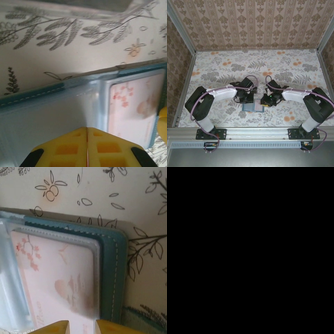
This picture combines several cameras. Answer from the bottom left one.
How far are the fingers' ends from the pink credit card at pixel (x=66, y=283)? Answer in centimeters.
about 2.5 centimetres
